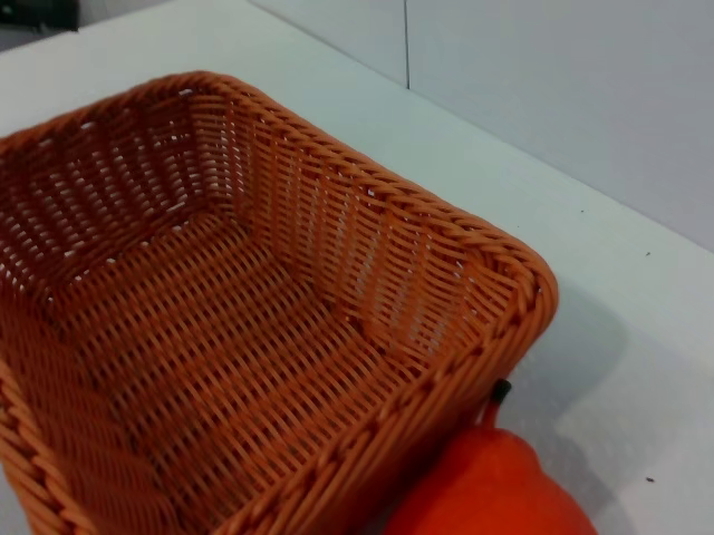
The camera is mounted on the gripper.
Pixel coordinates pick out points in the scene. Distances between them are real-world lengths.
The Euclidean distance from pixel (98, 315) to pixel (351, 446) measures 254 mm.
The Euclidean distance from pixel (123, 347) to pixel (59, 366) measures 43 mm.
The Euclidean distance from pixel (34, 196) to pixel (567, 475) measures 370 mm.
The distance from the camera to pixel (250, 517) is 243 mm.
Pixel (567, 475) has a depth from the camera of 385 mm.
